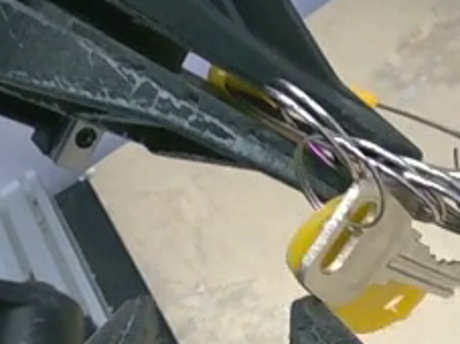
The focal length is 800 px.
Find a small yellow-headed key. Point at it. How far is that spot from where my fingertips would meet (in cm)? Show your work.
Where the fingertips would meet: pixel (212, 315), depth ≈ 15.0 cm
Small yellow-headed key: pixel (359, 255), depth ≈ 13.3 cm
Forward = object depth - fingertip depth = 13.3 - 15.0 = -1.7 cm
Right of the fingertips ≈ 2.5 cm
Down from the fingertips ≈ -1.2 cm
Total distance = sqrt(forward^2 + right^2 + down^2) = sqrt((-1.7)^2 + 2.5^2 + (-1.2)^2) = 3.3 cm
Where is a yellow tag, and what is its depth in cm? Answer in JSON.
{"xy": [388, 302], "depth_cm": 14.0}
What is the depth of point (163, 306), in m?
0.606
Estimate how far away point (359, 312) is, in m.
0.140
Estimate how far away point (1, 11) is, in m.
0.144
